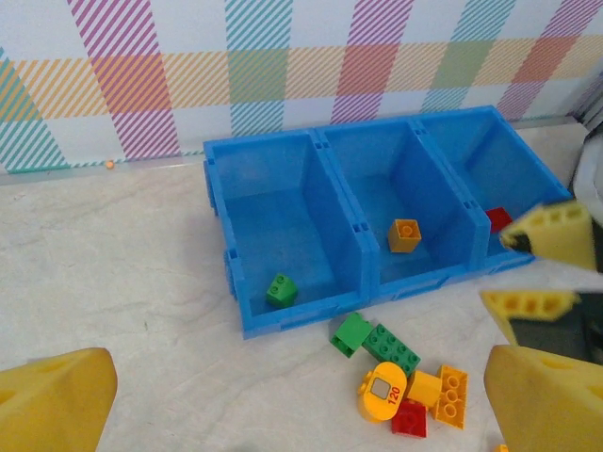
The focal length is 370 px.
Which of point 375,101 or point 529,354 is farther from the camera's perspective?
point 375,101

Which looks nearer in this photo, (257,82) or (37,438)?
(37,438)

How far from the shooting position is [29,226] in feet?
1.661

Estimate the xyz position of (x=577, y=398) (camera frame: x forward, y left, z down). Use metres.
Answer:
(0.064, -0.049, 0.030)

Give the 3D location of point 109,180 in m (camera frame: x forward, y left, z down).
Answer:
(0.564, 0.286, -0.072)

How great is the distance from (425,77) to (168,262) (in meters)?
0.515

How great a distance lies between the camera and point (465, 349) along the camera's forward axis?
1.550 feet

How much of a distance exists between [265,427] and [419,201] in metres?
0.367

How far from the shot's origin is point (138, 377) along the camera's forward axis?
41.4 centimetres

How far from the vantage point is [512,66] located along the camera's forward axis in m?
0.660

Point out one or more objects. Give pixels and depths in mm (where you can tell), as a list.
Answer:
- orange lego [403,234]: 522 mm
- red lego [497,218]

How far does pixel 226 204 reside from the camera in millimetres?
555

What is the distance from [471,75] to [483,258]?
36.7 centimetres

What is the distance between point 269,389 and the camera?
1.384 feet

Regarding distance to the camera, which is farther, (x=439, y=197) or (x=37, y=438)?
(x=439, y=197)

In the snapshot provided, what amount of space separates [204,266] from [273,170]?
166 millimetres

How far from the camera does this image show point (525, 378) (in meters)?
0.078

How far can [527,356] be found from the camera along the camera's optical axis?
8.1cm
